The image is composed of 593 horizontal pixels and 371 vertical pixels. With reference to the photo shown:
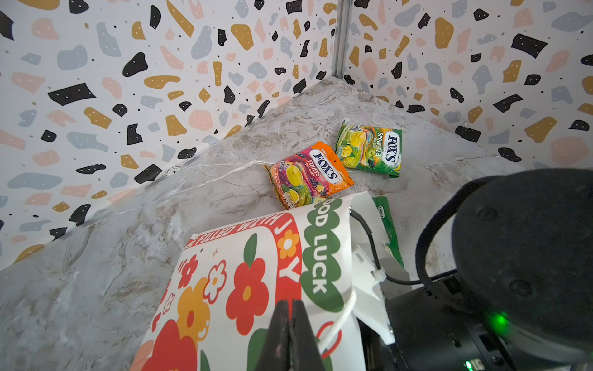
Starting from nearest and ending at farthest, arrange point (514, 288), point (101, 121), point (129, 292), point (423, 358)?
point (514, 288) < point (423, 358) < point (129, 292) < point (101, 121)

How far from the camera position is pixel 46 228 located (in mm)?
414

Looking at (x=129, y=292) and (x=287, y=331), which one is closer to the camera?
(x=287, y=331)

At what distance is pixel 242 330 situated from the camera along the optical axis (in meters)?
0.127

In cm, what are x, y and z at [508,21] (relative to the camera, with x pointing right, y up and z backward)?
(41.9, 30.3, -44.0)

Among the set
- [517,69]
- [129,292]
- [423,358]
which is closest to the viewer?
[423,358]

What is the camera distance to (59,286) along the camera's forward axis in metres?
0.359

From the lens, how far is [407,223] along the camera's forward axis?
0.406 metres

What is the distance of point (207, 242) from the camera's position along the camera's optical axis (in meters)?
0.205

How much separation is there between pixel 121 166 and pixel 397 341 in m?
0.571

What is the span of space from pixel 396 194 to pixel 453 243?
38.9 cm

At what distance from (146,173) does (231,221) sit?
0.261 m

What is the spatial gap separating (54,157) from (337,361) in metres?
0.550

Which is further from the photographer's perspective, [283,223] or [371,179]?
[371,179]

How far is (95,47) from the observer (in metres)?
0.344

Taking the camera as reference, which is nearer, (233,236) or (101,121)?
(233,236)

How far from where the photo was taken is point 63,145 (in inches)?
14.69

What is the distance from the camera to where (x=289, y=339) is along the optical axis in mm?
75

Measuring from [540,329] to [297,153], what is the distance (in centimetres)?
44.1

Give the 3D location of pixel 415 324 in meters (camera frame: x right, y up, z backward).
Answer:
(0.076, -0.082, -0.130)

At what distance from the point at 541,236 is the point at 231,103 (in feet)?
1.959

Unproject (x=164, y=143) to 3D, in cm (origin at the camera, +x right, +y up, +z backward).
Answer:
(-31.4, 9.1, -49.8)

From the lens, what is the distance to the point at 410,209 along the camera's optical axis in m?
0.424
